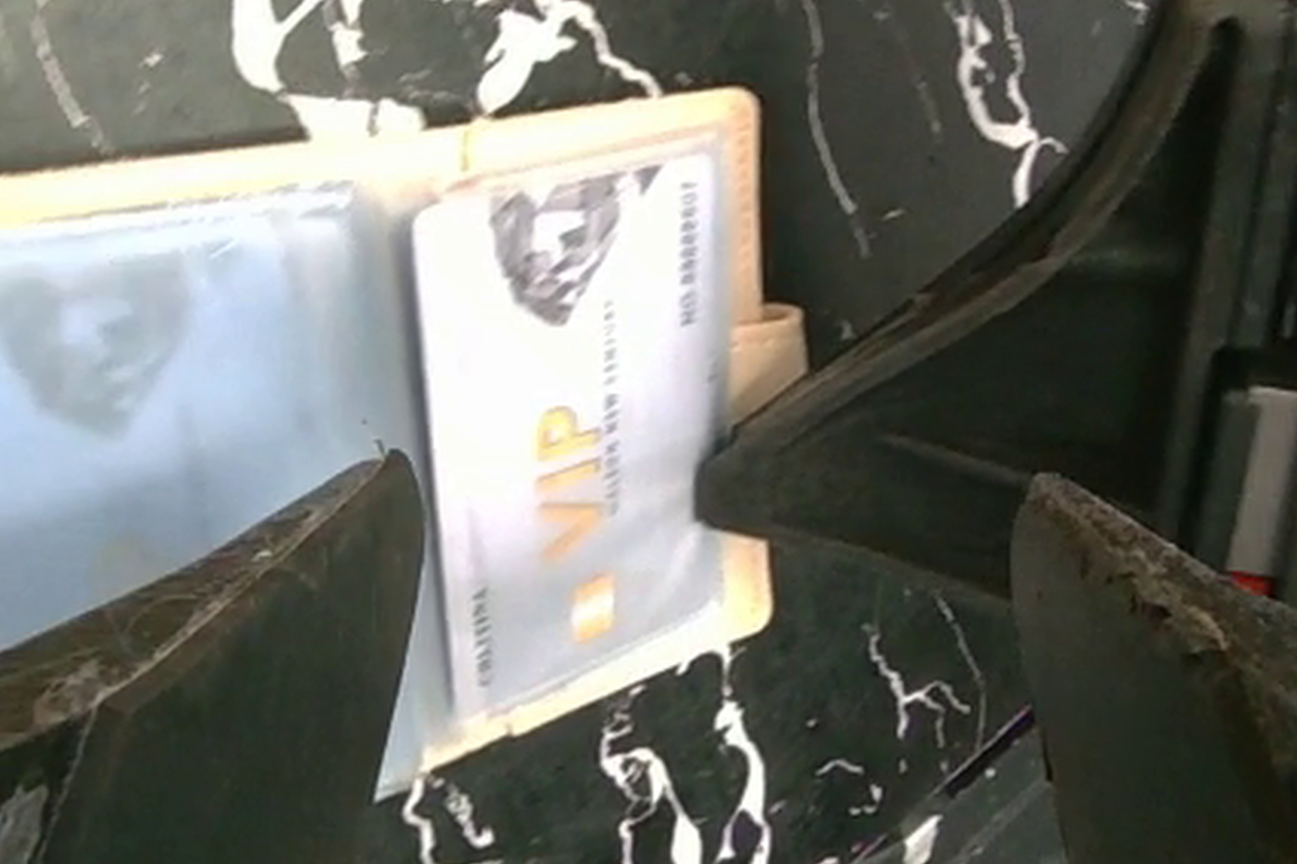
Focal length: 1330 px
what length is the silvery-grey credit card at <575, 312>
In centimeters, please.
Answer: 8.4 cm
